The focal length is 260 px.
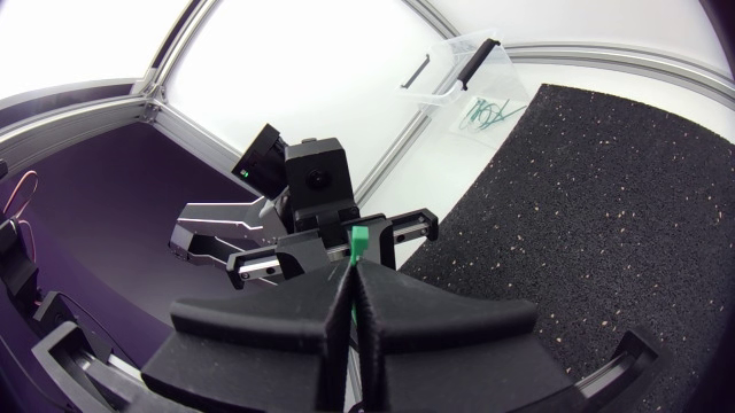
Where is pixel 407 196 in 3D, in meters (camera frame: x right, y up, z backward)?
(0.127, -0.008, -0.652)

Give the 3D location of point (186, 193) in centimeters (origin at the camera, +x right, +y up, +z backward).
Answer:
(-100.2, 0.1, -130.6)

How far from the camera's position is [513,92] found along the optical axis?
1.461 feet

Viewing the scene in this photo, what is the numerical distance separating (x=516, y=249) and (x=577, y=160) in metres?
0.17

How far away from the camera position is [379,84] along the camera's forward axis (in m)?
0.73

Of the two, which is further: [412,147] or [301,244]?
[412,147]

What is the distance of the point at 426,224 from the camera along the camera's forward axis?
200 millimetres

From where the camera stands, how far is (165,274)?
3.529 ft

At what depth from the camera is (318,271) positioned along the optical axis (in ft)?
0.27

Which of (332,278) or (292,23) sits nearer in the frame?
(332,278)

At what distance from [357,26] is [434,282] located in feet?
2.28

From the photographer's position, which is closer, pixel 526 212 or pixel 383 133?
pixel 526 212

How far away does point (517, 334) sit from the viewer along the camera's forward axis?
1.50 inches

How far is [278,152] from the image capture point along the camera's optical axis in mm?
224

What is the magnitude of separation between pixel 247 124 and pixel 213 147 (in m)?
0.12

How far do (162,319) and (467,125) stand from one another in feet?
4.96

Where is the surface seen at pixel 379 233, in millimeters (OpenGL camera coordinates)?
(15, -27, -171)

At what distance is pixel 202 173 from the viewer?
4.037ft

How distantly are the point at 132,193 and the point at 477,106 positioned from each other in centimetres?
167.5

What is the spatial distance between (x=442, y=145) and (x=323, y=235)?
53.5 cm

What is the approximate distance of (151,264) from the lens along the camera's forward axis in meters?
1.03

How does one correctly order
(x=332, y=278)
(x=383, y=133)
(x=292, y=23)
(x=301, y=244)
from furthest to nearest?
(x=383, y=133), (x=292, y=23), (x=301, y=244), (x=332, y=278)

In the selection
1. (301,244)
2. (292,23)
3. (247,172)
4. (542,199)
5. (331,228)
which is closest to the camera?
(301,244)
